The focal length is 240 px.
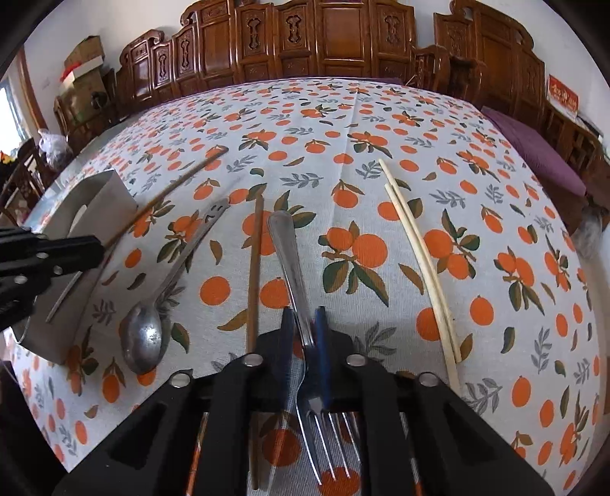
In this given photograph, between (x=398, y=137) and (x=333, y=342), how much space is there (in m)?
0.264

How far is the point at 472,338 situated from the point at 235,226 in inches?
7.39

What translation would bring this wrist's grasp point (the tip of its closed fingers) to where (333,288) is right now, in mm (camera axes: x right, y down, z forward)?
(17, -18, 12)

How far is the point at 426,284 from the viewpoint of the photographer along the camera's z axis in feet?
0.443

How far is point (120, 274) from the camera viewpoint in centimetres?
16.3

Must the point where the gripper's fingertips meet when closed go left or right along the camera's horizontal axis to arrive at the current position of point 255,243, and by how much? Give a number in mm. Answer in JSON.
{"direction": "left", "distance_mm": 36}

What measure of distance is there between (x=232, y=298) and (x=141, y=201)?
19.0cm

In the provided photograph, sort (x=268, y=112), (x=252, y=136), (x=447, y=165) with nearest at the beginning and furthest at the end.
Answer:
1. (x=447, y=165)
2. (x=252, y=136)
3. (x=268, y=112)

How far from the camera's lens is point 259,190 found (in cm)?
20.3

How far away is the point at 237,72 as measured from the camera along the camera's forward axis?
0.967 metres

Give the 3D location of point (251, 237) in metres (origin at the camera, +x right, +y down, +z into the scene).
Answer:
(-0.039, -0.014, 0.170)

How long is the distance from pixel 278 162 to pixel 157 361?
0.210 m

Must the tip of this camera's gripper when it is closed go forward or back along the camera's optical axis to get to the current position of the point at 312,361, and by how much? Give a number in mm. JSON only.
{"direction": "back", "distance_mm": 19}

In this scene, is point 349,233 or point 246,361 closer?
point 246,361

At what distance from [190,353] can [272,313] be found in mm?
58

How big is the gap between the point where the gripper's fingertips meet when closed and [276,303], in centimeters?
2.2

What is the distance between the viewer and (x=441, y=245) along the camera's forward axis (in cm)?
15.2

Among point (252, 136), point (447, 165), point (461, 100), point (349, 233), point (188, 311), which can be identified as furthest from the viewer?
point (461, 100)

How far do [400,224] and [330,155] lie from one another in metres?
0.112

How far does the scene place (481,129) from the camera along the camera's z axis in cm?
28.3

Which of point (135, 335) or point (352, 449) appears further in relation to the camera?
point (135, 335)

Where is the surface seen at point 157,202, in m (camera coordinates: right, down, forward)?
(-0.158, -0.059, 0.213)

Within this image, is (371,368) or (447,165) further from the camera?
(447,165)

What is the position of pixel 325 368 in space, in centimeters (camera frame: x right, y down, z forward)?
(0.8, 4.0, 7.8)

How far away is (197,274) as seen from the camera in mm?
156

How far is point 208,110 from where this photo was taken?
398 mm

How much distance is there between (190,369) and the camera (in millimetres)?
117
